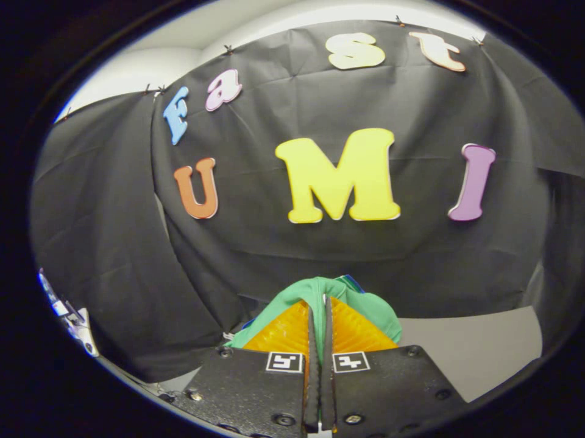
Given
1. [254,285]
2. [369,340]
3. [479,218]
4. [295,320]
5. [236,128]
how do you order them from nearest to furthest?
[369,340] < [295,320] < [479,218] < [236,128] < [254,285]

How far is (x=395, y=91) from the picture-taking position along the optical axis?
1.273 ft

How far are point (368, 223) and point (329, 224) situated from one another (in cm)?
12.9

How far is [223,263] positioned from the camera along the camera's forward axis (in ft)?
3.127

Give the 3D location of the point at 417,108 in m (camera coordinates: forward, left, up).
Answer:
(0.382, -0.334, 0.368)

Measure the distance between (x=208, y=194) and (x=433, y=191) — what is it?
86.5cm

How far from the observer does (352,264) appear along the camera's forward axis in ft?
2.119

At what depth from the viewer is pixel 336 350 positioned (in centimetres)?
6.9

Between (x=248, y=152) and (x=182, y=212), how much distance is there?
0.575 metres

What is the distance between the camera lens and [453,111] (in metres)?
0.332

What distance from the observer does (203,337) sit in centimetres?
106.0

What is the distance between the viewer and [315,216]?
63.5 cm

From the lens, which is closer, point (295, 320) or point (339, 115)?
point (295, 320)

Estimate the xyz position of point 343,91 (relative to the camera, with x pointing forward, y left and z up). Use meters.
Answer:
(0.453, -0.132, 0.443)

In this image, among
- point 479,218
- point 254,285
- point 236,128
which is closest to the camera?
point 479,218

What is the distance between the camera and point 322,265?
69.6cm

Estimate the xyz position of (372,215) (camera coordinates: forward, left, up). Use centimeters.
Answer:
(55.9, -23.9, 1.2)

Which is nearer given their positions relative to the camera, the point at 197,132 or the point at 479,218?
the point at 479,218

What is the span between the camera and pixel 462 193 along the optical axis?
414 millimetres

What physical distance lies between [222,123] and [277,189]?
0.403 m

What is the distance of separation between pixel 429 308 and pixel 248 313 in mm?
1117

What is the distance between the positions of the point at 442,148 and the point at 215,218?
0.923 metres

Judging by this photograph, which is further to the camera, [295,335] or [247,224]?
[247,224]
